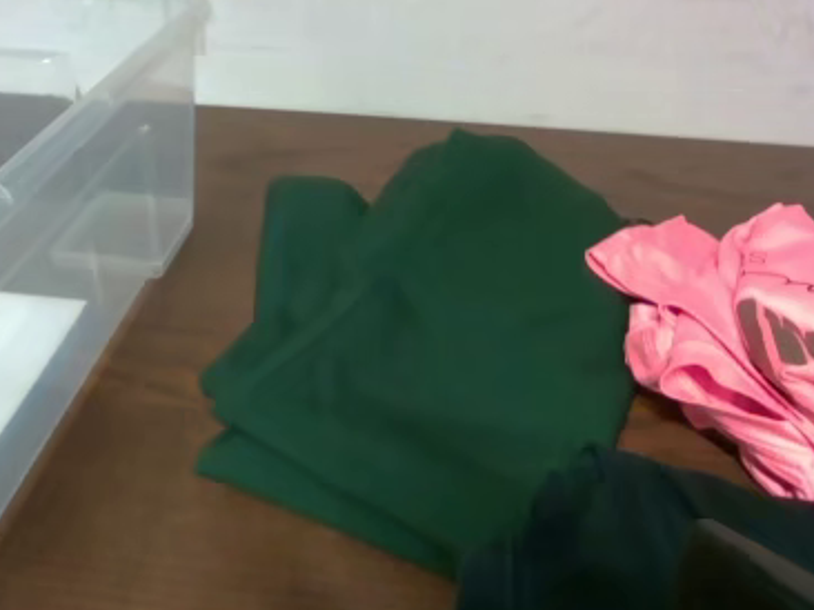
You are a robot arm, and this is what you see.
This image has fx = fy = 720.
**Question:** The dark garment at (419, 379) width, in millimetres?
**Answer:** 192 millimetres

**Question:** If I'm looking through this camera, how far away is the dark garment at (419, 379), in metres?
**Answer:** 0.32 metres

